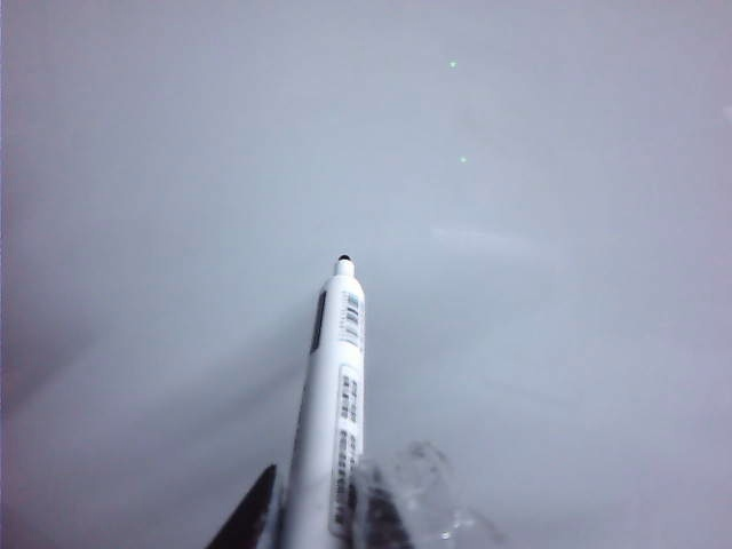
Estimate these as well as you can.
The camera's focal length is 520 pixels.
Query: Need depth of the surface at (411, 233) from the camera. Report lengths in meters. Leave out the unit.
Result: 0.208
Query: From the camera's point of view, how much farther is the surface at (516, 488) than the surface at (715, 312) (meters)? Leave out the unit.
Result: 0.044
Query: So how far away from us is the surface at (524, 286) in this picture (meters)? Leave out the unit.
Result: 0.191
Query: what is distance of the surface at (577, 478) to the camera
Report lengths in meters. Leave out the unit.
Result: 0.197
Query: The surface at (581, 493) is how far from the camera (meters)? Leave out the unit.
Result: 0.197
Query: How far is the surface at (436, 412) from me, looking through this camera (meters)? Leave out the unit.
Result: 0.221
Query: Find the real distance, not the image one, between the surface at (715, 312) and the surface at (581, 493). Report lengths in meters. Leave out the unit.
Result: 0.083
